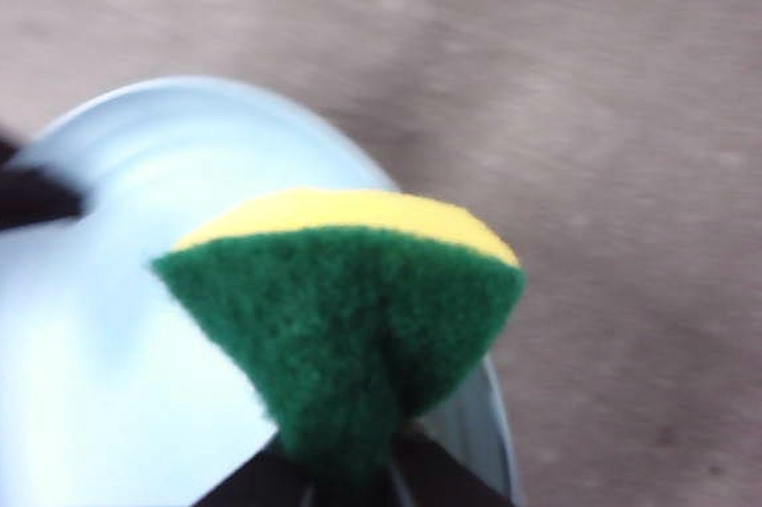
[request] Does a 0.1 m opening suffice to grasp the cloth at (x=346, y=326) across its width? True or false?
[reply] True
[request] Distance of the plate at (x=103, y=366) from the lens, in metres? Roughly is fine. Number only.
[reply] 0.22
